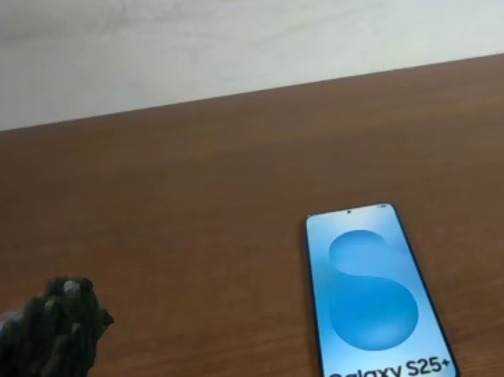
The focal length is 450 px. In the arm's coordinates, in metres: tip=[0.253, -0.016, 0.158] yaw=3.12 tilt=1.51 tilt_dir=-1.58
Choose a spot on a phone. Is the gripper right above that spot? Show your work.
Phone: at (383, 345)
Spot straight below the gripper: below the picture
Gap right in the picture ≈ 0.024 m
Gap up in the picture ≈ 0.107 m
Picture right, in the arm's axes = (cos(yaw), sin(yaw)) = (cos(3.12), sin(3.12)) = (-1.000, 0.022)
Picture up, in the arm's axes = (-sin(yaw), cos(yaw)) = (-0.022, -1.000)
Move = gap right × picture right + gap up × picture up = 0.024 × (-1.000, 0.022) + 0.107 × (-0.022, -1.000) = (-0.026, -0.106) m
New position = tip + move = (0.253, -0.016) + (-0.026, -0.106) = (0.227, -0.122) m
Distance to move = √((-0.026)² + (-0.106)²) = 0.109 m
Lined up (within 0.02 m)? 0.109 ≥ 0.02, so no
